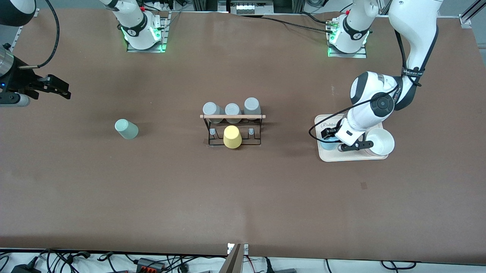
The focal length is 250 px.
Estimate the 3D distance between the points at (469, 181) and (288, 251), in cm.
83.3
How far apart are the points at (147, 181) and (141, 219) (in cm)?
15.3
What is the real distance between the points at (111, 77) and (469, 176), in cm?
169.4
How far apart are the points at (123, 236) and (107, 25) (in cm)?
107.5
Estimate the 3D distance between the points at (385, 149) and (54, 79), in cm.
120.5
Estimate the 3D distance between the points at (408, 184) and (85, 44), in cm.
168.0
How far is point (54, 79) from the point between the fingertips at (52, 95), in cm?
11.1
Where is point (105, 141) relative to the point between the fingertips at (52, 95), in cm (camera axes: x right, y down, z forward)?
-5.9, 14.3, 38.8
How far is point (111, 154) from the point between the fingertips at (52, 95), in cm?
42.1
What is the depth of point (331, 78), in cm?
121.3
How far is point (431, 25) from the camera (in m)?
0.63
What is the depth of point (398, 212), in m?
1.01
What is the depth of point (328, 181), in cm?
105.1
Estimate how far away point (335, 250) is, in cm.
96.7
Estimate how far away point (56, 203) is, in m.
1.03
